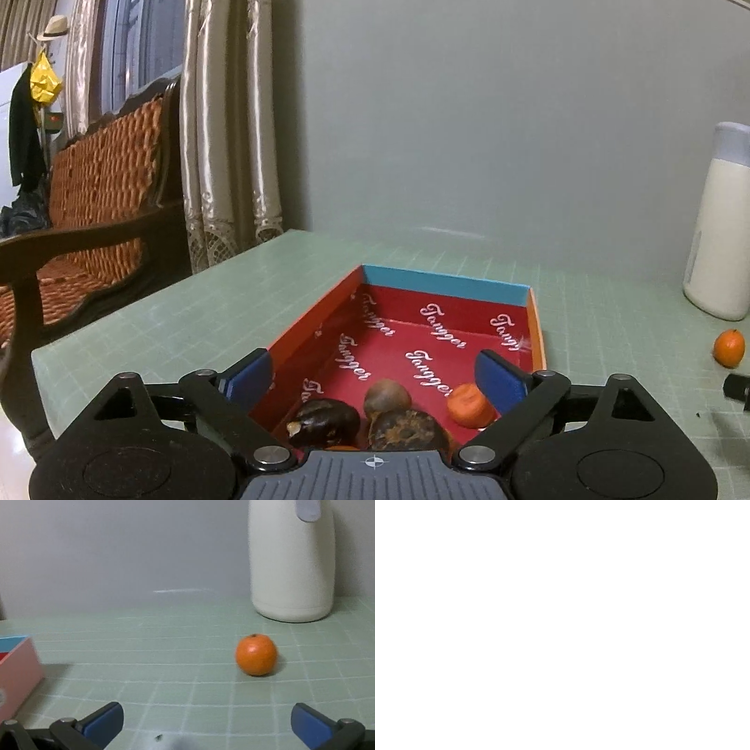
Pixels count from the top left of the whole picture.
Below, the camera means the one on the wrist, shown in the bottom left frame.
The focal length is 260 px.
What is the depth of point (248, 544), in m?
0.434
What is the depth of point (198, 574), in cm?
47.3
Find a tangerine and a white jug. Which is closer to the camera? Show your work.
Tangerine: at (256, 654), depth ≈ 23.6 cm
White jug: at (291, 546), depth ≈ 29.6 cm
Comparison: 23.6 < 29.6
Closer: tangerine
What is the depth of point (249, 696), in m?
0.227
